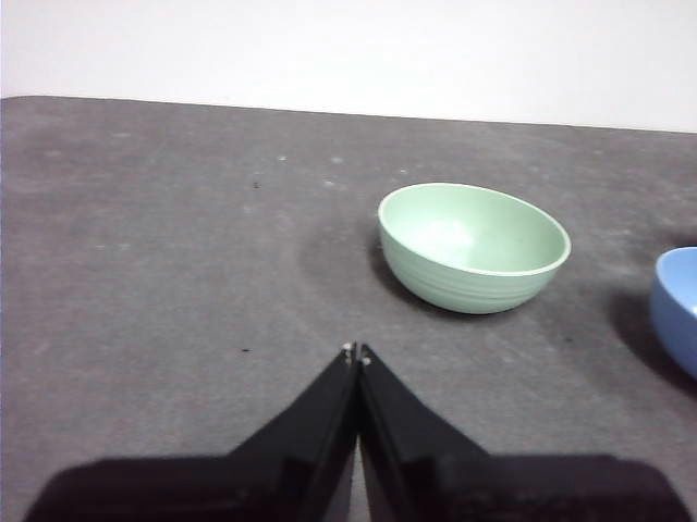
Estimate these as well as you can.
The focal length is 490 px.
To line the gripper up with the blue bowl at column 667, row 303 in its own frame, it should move 19.2 centimeters to the right and 6.0 centimeters down.
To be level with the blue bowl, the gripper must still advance 16.4 centimeters.
